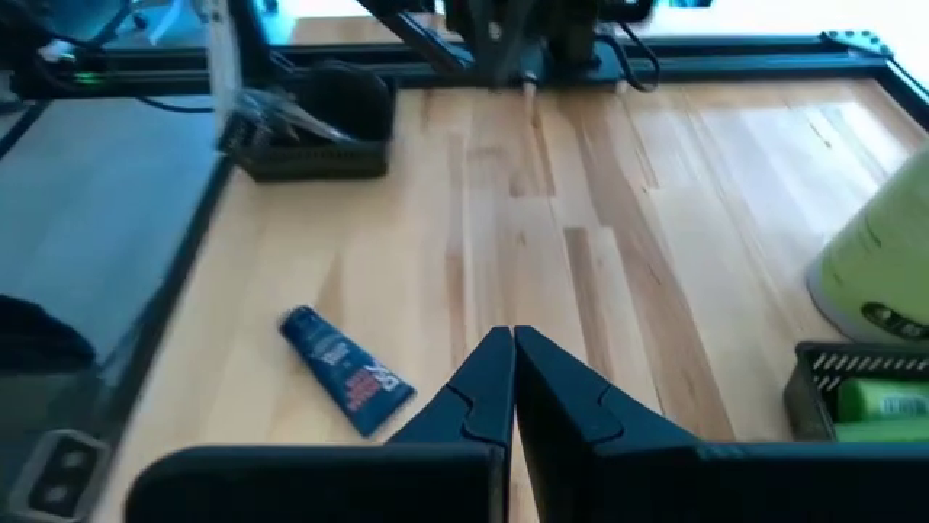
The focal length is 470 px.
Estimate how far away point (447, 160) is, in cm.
47.4
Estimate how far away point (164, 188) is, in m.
0.457
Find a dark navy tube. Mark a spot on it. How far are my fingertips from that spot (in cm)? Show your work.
Where the fingertips would meet: pixel (519, 342), depth ~ 10.9 cm
Dark navy tube: pixel (369, 392), depth ~ 31.6 cm
Forward = object depth - fingertip depth = 31.6 - 10.9 = 20.7 cm
Right of the fingertips ~ -8.0 cm
Down from the fingertips ~ 6.9 cm
Straight-line distance = sqrt(forward**2 + right**2 + down**2) = sqrt(20.7**2 + (-8.0)**2 + 6.9**2) = 23.2 cm
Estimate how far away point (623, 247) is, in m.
0.405
